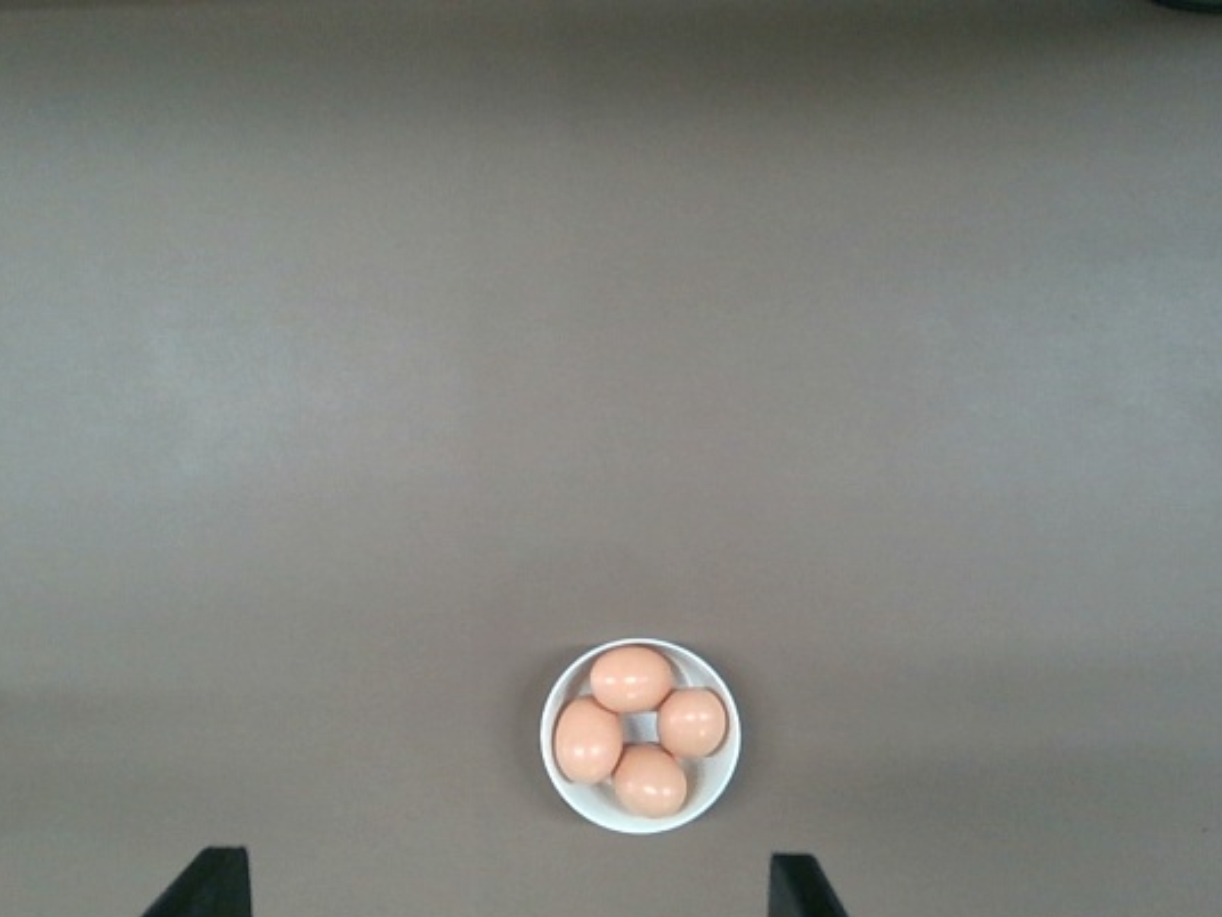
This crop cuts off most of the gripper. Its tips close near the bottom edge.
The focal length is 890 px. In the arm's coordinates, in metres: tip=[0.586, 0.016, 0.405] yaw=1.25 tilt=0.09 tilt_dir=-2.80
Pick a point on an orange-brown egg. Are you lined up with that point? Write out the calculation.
Orange-brown egg: at (648, 781)
Where the gripper would land: (587, 614)
Gap right in the image ≈ 0.037 m
Gap up in the image ≈ -0.093 m
Image right, in the arm's axes = (cos(yaw), sin(yaw)) = (cos(1.25), sin(1.25)) = (0.315, 0.949)
Image up, in the arm's axes = (-sin(yaw), cos(yaw)) = (-0.949, 0.315)
Move = gap right * image right + gap up * image up = 0.037 * (0.315, 0.949) + (-0.093) * (-0.949, 0.315) = (0.100, 0.006) m
Target = tip + move = (0.586, 0.016) + (0.100, 0.006) = (0.686, 0.022) m
Length of the move = sqrt(0.100^2 + 0.006^2) = 0.100 m
Lined up (within 0.02 m)? 0.100 >= 0.02, so no
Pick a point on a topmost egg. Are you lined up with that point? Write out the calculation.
Topmost egg: at (632, 678)
Where the gripper would land: (587, 614)
Gap right in the image ≈ 0.027 m
Gap up in the image ≈ -0.032 m
Image right, in the arm's axes = (cos(yaw), sin(yaw)) = (cos(1.25), sin(1.25)) = (0.315, 0.949)
Image up, in the arm's axes = (-sin(yaw), cos(yaw)) = (-0.949, 0.315)
Move = gap right * image right + gap up * image up = 0.027 * (0.315, 0.949) + (-0.032) * (-0.949, 0.315) = (0.039, 0.016) m
Target = tip + move = (0.586, 0.016) + (0.039, 0.016) = (0.625, 0.032) m
Length of the move = sqrt(0.039^2 + 0.016^2) = 0.042 m
Lined up (within 0.02 m)? 0.042 >= 0.02, so no
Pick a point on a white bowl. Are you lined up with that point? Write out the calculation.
White bowl: at (593, 799)
Where the gripper would land: (587, 614)
Gap right in the image ≈ 0.004 m
Gap up in the image ≈ -0.109 m
Image right, in the arm's axes = (cos(yaw), sin(yaw)) = (cos(1.25), sin(1.25)) = (0.315, 0.949)
Image up, in the arm's axes = (-sin(yaw), cos(yaw)) = (-0.949, 0.315)
Move = gap right * image right + gap up * image up = 0.004 * (0.315, 0.949) + (-0.109) * (-0.949, 0.315) = (0.105, -0.031) m
Target = tip + move = (0.586, 0.016) + (0.105, -0.031) = (0.691, -0.015) m
Length of the move = sqrt(0.105^2 + (-0.031)^2) = 0.109 m
Lined up (within 0.02 m)? 0.109 >= 0.02, so no
